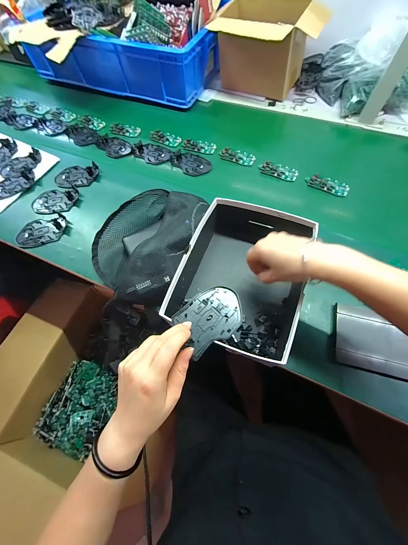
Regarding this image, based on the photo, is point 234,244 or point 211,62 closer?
point 234,244

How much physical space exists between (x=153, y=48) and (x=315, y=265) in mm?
742

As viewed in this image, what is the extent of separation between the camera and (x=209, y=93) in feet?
2.395

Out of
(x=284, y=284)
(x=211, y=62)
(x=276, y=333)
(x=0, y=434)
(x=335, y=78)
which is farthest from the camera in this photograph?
(x=211, y=62)

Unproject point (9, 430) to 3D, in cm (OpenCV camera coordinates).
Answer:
(-54.9, 44.3, 61.3)

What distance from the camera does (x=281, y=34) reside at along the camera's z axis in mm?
530

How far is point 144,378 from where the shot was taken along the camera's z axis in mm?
230

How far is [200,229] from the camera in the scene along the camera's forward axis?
39.0cm

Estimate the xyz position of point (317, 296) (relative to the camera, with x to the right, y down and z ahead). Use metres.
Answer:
(0.210, 0.044, 0.400)

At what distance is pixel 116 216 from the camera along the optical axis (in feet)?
1.473

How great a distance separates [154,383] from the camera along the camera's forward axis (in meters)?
0.230

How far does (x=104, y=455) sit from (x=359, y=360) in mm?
391

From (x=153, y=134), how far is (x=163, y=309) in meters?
0.547

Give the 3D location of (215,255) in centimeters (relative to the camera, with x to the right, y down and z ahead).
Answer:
(2.5, -3.6, 46.5)

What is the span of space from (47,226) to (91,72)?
0.587 m

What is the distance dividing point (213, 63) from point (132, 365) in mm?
945

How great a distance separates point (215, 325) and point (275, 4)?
0.891m

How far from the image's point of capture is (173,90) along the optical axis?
2.163 feet

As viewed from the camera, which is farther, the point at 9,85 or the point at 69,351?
the point at 9,85

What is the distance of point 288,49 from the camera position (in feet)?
1.841

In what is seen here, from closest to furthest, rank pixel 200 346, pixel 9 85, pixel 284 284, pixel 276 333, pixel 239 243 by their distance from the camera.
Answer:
pixel 200 346 → pixel 276 333 → pixel 284 284 → pixel 239 243 → pixel 9 85

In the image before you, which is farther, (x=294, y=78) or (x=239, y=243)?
(x=294, y=78)

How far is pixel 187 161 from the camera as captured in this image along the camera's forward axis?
58.6cm
